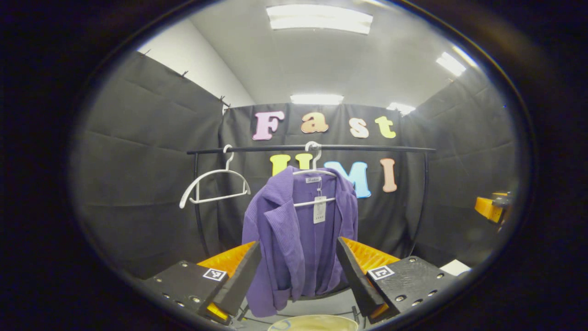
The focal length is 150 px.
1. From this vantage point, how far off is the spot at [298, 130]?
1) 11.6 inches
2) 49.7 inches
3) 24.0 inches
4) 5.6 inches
2
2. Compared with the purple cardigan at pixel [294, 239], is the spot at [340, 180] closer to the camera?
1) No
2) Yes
1
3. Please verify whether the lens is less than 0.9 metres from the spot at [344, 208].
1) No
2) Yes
2
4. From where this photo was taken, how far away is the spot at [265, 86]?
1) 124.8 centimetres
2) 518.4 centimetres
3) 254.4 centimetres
3
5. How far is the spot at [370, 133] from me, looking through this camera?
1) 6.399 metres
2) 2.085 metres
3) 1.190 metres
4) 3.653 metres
3
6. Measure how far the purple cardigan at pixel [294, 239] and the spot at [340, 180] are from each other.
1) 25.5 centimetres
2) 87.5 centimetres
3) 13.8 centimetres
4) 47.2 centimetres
1
